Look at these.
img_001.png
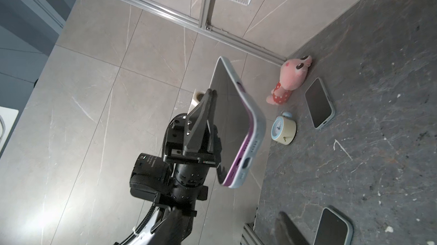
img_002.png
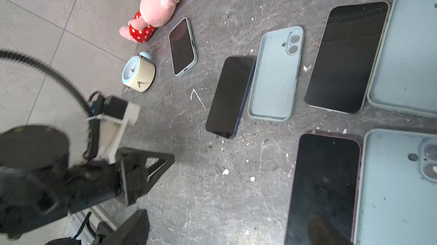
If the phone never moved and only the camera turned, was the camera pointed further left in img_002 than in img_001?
no

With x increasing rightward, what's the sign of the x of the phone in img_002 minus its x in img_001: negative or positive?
negative

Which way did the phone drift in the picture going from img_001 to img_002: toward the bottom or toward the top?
toward the top

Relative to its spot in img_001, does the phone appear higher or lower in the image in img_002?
higher

